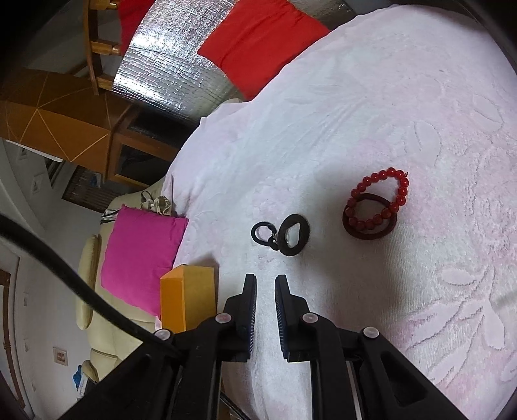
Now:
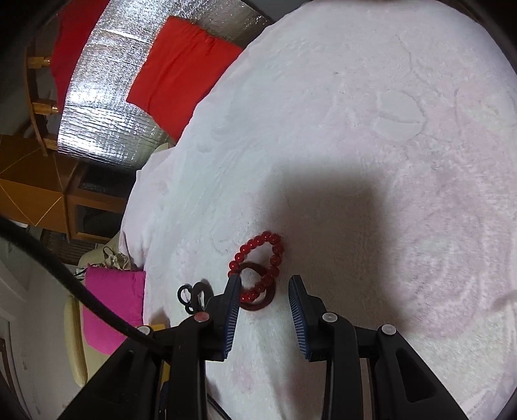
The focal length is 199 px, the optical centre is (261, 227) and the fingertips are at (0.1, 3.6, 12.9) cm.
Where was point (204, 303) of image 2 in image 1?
[292, 239]
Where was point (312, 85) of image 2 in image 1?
[423, 73]
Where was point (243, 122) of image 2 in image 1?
[352, 84]
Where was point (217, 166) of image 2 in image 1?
[322, 115]
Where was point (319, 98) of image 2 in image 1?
[431, 84]
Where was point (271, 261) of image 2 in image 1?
[396, 194]
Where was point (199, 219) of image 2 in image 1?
[298, 157]
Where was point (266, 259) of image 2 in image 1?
[389, 192]
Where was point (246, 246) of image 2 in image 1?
[369, 177]
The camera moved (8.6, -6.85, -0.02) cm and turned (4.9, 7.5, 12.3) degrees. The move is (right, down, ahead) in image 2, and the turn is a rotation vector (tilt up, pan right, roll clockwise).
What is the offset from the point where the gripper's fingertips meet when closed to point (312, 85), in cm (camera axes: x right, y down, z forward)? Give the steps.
Match in image 1: (423, 73)
Lens distortion: too large to triangulate
Depth ≈ 16.6 cm
Right of the camera ≈ 5.4 cm
Down from the camera ≈ -15.0 cm
From the fingertips = (right, down, depth) - fingertips = (5.4, -15.0, 16.6) - (0.1, 3.6, 12.9) = (5.3, -18.6, 3.7) cm
Would the fingertips close on that exact spot? no
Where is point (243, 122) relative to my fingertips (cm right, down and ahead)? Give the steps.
Match in image 1: (352, 84)
Lens distortion: too large to triangulate
Depth ≈ 24.6 cm
Right of the camera ≈ -2.6 cm
Down from the camera ≈ -14.5 cm
From the fingertips = (right, down, depth) - fingertips = (-2.6, -14.5, 24.6) - (0.1, 3.6, 12.9) = (-2.7, -18.1, 11.7) cm
Would the fingertips close on that exact spot? no
